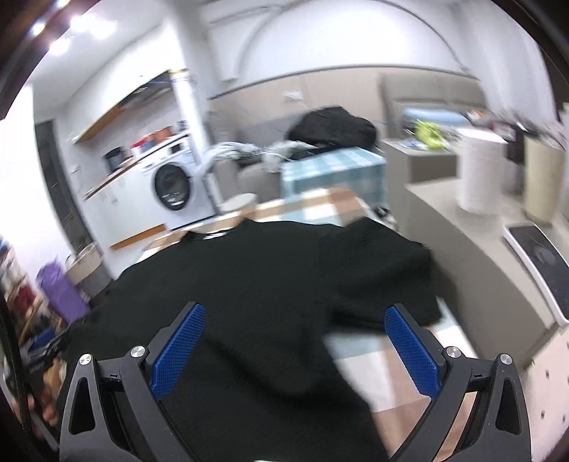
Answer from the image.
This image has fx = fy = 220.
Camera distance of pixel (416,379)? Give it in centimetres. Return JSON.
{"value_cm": 6.9}
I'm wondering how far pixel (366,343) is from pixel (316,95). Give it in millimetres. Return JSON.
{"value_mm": 2752}
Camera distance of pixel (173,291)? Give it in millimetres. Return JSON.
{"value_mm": 384}
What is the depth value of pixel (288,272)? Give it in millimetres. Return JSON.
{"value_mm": 351}
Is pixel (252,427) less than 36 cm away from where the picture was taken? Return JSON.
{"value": true}
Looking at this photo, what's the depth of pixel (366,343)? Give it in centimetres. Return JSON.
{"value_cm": 21.5}
